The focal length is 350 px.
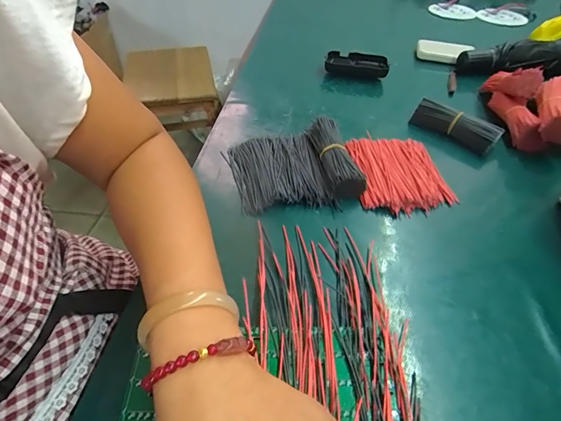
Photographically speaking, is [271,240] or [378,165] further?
[378,165]

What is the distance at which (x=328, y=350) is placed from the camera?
10.58 inches

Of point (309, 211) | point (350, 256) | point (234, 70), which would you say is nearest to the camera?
point (350, 256)

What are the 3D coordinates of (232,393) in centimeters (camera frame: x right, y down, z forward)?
(-2.4, 9.2, 17.5)

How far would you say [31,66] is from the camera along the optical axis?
0.19 metres

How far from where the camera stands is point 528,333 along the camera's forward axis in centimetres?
28.9

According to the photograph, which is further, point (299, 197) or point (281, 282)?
point (299, 197)

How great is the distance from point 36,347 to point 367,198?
1.085 ft

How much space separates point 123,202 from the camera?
25.9 centimetres

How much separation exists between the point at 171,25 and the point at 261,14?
441 mm

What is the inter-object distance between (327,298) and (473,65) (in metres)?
0.56

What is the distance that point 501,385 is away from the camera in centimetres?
26.2

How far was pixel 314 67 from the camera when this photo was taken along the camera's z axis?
133.4 cm

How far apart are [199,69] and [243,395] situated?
109.2cm

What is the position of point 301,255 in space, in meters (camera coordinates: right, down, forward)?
(0.021, 0.043, 0.334)

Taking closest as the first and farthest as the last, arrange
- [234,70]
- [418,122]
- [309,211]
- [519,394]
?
[519,394], [309,211], [418,122], [234,70]

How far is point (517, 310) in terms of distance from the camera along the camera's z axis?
0.30 m

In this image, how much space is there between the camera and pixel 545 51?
591 mm

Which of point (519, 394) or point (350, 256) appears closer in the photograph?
point (519, 394)

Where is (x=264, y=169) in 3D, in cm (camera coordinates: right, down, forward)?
(-1.8, -4.7, 40.3)

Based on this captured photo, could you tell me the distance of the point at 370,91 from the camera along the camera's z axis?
1.909 feet

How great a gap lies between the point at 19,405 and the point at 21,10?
252 mm

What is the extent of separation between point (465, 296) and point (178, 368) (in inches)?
10.04
